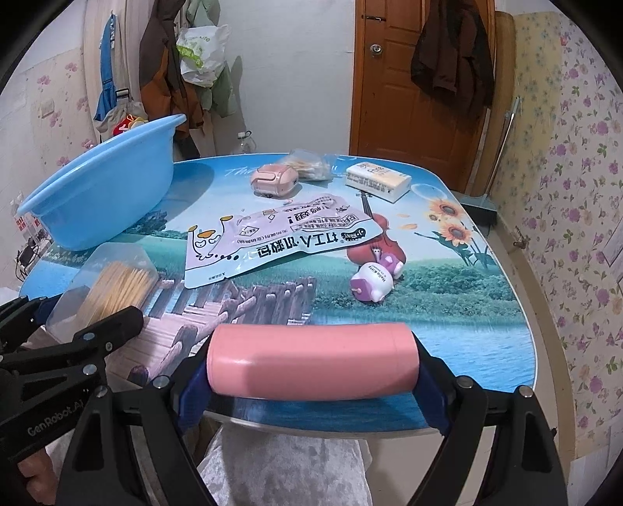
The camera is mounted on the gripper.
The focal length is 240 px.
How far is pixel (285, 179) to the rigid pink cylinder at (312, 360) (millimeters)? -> Around 191 mm.
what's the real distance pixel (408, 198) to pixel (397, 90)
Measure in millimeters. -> Around 1359 mm.
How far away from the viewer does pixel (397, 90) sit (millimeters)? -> Around 1081 mm.
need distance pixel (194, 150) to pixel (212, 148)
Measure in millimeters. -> Around 340 mm.
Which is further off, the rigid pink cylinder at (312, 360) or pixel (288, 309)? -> Pixel (288, 309).
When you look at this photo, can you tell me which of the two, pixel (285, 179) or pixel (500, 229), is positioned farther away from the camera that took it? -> Pixel (500, 229).
